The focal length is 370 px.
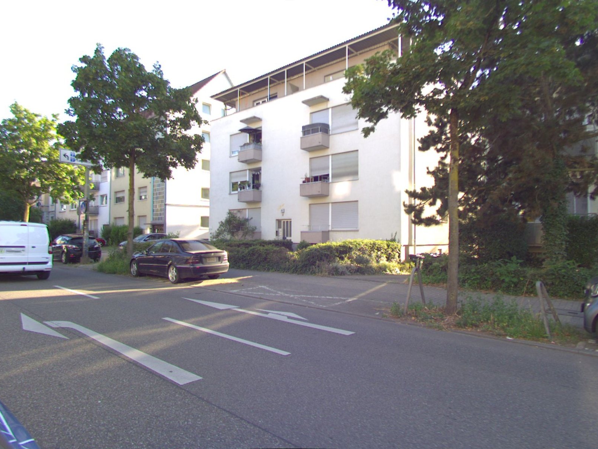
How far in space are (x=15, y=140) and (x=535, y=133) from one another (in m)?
29.8

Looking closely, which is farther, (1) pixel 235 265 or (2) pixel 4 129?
(2) pixel 4 129

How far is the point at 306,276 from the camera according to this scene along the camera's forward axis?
13.2 m

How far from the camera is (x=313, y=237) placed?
72.2 feet

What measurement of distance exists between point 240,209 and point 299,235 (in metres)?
6.06

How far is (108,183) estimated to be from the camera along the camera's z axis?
4163 centimetres

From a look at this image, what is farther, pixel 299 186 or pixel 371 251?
pixel 299 186

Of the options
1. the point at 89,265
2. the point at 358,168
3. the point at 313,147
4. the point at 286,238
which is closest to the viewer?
the point at 89,265

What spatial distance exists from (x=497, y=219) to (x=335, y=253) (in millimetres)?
5844

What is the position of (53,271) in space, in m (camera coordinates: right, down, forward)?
(-7.32, 1.36, 10.99)

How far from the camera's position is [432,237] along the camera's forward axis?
2240 cm

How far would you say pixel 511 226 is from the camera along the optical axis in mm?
13329

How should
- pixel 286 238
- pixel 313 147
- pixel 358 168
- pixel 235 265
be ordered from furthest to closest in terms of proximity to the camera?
pixel 286 238 → pixel 313 147 → pixel 358 168 → pixel 235 265

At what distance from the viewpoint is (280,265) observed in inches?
582

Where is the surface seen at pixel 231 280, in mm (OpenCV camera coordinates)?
(-2238, 1810, 12325)

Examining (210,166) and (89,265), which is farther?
(210,166)

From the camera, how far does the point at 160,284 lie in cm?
1137

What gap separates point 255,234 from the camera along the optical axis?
2555 cm

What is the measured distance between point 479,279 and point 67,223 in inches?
1958

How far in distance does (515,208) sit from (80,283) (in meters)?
12.8

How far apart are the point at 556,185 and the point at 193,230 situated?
101 ft

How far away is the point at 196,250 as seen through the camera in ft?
38.5

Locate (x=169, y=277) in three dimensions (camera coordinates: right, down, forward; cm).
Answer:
(-416, 166, 1188)
